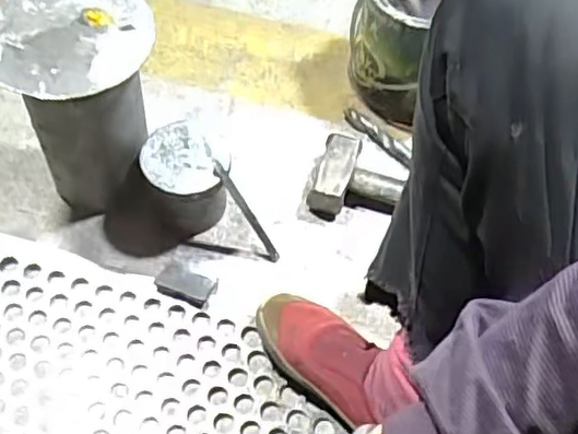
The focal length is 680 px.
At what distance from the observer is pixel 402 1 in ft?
2.597

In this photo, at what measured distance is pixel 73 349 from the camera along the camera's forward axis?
66.5cm

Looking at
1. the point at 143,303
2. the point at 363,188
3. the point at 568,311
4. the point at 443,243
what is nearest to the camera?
the point at 568,311

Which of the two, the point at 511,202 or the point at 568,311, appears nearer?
the point at 568,311

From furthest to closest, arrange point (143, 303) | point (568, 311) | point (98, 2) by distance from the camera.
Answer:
point (143, 303), point (98, 2), point (568, 311)

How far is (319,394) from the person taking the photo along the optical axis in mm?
636

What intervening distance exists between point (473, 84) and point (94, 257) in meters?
0.454

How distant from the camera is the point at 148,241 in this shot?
75.3 cm

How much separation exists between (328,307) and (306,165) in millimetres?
196

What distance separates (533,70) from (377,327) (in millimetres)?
369

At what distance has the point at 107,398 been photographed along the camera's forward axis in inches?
25.31

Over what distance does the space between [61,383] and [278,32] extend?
0.518 metres

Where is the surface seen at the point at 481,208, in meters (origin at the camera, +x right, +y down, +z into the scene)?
(0.121, -0.005, 0.432)

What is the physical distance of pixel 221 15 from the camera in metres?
0.907

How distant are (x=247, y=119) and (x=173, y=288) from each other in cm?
24.8

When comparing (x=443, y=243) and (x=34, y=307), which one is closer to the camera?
(x=443, y=243)

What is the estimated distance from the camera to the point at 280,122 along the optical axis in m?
0.838

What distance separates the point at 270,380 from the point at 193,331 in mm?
93

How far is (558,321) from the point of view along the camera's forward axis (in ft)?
1.113

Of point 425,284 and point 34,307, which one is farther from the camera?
point 34,307

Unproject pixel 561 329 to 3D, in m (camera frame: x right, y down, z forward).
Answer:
(0.135, 0.056, 0.337)

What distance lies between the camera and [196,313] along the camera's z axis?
0.692 meters

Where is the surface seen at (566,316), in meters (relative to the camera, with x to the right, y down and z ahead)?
(0.138, 0.050, 0.338)
